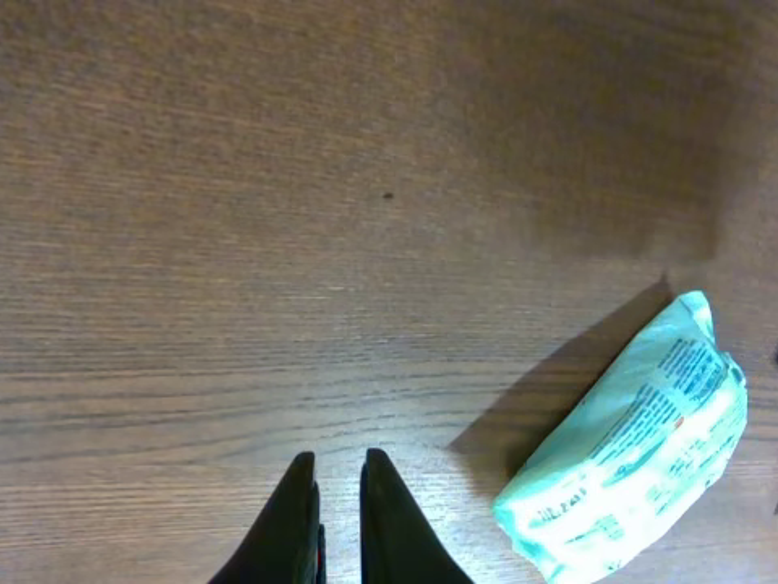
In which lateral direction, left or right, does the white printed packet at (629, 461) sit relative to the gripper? I'd say right.
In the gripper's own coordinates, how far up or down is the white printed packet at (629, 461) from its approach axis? Go 8.3 centimetres down.
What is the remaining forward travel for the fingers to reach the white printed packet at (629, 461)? Roughly 9.1 centimetres ahead of the tips.
